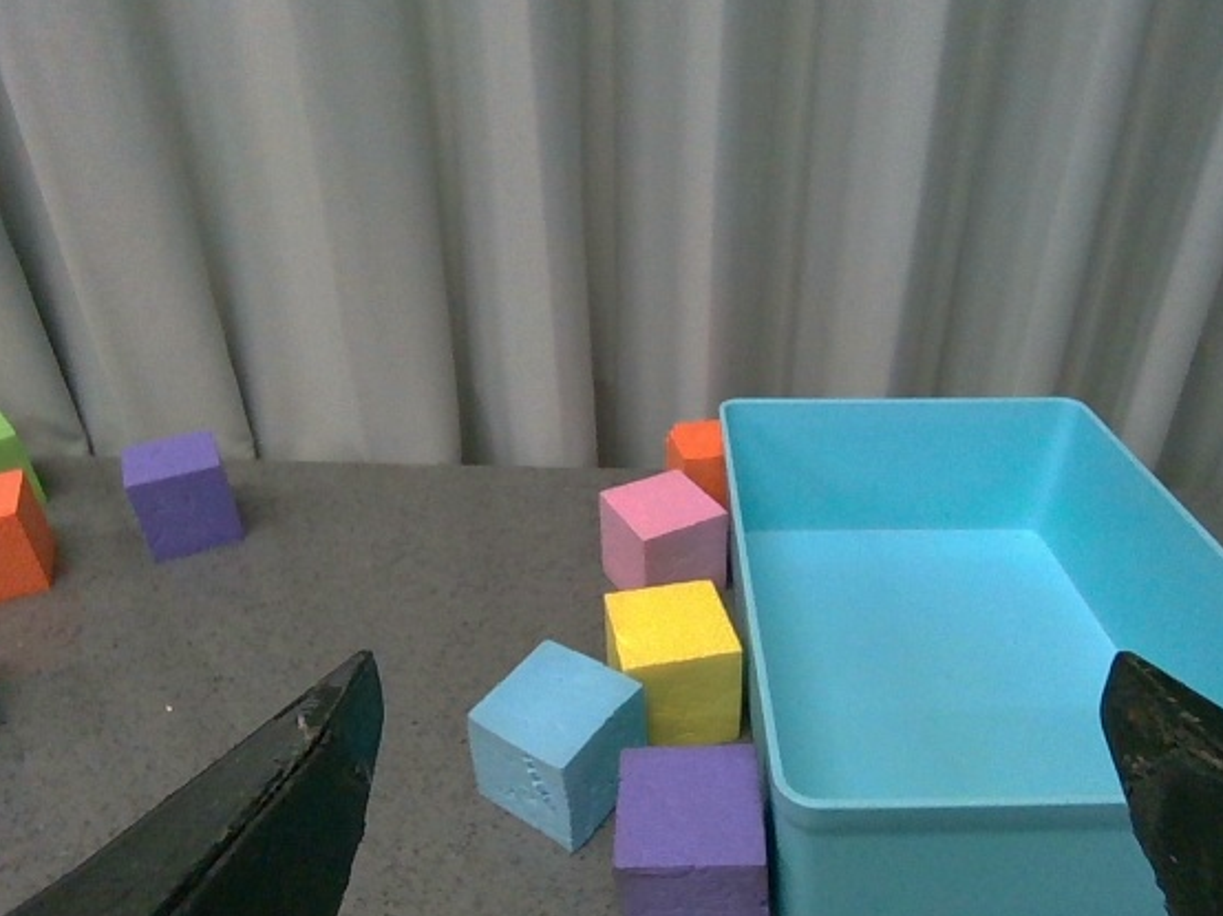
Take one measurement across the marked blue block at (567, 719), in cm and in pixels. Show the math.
Real size ≈ 8.1 cm
Edge pixels: (509, 811), (602, 665)
Size in pixels = sqrt((602 - 509)^2 + (811 - 665)^2) = 173 px
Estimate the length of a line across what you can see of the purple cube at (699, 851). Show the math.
Real size ≈ 5.8 cm
Edge pixels: (614, 854), (766, 850)
Size in pixels = sqrt((766 - 614)^2 + (854 - 850)^2) = 152 px
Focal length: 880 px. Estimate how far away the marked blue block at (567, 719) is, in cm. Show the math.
Depth = focal length * real size / size in pixels = 880 * 8.1 / 173 = 41.2 cm
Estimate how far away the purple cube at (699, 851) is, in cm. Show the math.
Depth = focal length * real size / size in pixels = 880 * 5.8 / 152 = 33.6 cm
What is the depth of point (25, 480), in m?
0.59
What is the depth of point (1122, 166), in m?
0.61
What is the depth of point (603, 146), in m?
0.63
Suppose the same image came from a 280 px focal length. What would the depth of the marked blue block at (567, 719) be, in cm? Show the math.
Depth = focal length * real size / size in pixels = 280 * 8.1 / 173 = 13.1 cm
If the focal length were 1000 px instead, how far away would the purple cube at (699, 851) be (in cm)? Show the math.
Depth = focal length * real size / size in pixels = 1000 * 5.8 / 152 = 38.2 cm
